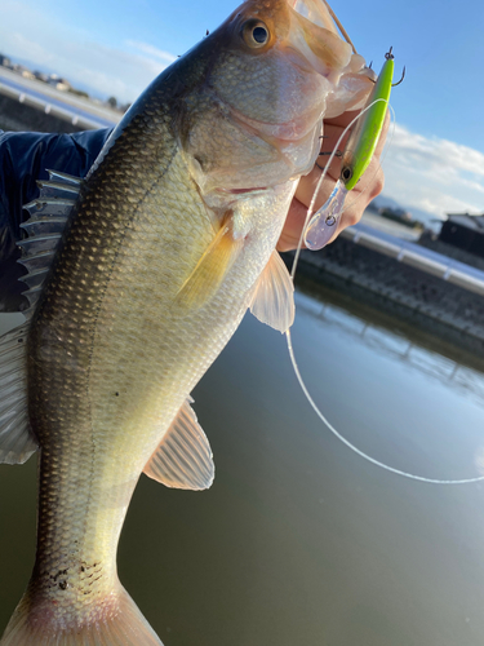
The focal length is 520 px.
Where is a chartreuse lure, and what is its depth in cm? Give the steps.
Location: (354, 159)
Edges: (312, 250), (390, 48)
Apparent size = √((390 − 312)² + (250 − 48)²) = 217 px
True size ≈ 9.3 cm
Distance = focal length × true size / apparent size = 520 × 9.3 / 217 = 22.3 cm
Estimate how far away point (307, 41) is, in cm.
19.7
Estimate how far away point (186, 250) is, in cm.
19.7
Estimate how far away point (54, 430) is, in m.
0.209
